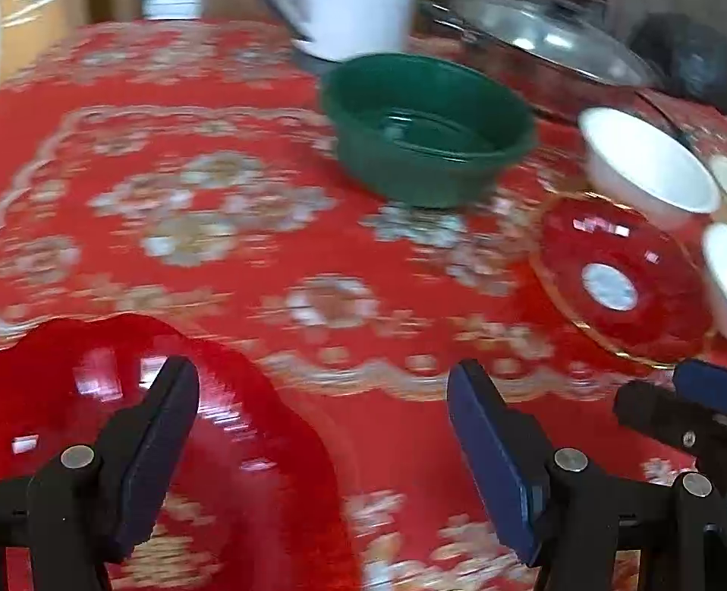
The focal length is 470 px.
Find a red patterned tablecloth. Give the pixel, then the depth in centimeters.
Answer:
(176, 229), 29.4 centimeters

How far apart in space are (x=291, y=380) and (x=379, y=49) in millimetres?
383

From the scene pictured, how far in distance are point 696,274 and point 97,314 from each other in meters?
0.416

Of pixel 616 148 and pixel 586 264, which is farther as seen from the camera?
pixel 616 148

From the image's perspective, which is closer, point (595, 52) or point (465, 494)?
point (465, 494)

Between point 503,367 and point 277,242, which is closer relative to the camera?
point 503,367

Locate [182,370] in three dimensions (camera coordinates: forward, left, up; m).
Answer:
(0.103, 0.042, -0.018)

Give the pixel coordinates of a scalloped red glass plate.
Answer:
[206,517]

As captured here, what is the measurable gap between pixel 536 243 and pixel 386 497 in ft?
0.606

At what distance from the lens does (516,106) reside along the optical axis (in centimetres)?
35.1

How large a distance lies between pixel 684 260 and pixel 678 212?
4.6 cm

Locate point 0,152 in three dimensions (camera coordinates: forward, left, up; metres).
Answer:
(0.325, 0.337, 0.127)

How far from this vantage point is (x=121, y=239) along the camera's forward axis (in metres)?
0.280

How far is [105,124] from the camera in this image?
36.6 cm

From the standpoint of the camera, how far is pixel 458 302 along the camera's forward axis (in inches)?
11.28

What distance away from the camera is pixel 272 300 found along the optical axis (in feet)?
0.880

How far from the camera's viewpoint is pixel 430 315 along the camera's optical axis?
0.911 feet

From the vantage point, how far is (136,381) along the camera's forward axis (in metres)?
0.194

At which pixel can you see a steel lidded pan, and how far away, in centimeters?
(540, 39), 52.9 centimeters

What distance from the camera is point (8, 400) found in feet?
0.535
